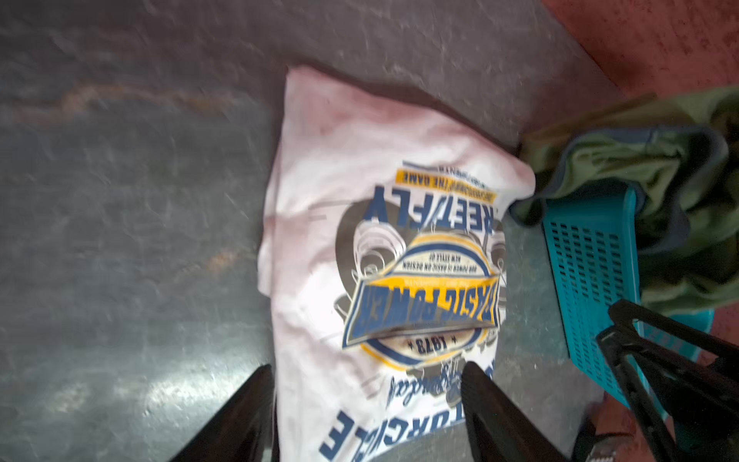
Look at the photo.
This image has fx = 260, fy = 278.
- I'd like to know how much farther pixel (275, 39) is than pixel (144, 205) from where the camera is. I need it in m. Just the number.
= 0.027
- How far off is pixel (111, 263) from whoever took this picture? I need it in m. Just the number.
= 0.158
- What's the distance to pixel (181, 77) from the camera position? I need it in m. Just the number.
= 0.166
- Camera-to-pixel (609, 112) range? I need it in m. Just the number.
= 0.274
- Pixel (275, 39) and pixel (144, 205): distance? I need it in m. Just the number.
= 0.140
